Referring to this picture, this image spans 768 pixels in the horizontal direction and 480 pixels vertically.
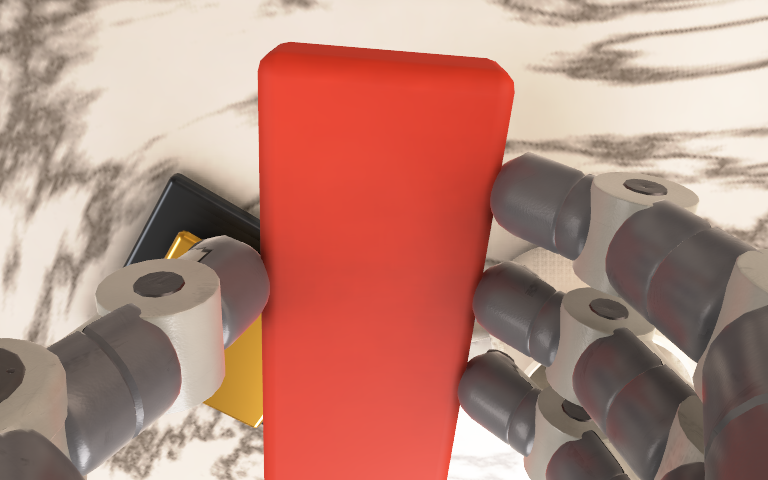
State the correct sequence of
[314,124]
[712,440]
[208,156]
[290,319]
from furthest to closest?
1. [208,156]
2. [290,319]
3. [314,124]
4. [712,440]

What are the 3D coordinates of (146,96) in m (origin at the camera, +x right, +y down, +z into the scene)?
(-0.127, -0.077, 0.310)

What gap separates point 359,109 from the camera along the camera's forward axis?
133 mm

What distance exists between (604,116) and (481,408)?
8.22 inches

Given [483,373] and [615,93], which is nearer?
[483,373]

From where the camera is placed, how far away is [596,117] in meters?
0.311

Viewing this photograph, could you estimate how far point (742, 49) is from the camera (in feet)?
0.967

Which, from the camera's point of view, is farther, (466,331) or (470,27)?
(470,27)

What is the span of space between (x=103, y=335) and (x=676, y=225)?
108mm

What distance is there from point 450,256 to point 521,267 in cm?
2.0

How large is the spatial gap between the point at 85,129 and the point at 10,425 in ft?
0.885

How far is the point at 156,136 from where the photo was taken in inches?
12.56

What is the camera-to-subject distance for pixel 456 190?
141mm

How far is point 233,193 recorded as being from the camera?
333 millimetres

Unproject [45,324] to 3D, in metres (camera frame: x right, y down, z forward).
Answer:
(-0.217, 0.054, 0.373)

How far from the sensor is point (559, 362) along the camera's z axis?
0.451ft

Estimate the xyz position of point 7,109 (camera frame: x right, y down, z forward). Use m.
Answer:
(-0.204, -0.071, 0.314)

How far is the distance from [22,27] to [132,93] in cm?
6.0

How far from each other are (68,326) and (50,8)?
0.635ft

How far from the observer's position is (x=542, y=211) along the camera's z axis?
130 millimetres

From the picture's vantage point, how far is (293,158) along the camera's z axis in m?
0.138

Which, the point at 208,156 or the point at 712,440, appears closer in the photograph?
the point at 712,440

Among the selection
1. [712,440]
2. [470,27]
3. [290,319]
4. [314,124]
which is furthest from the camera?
[470,27]
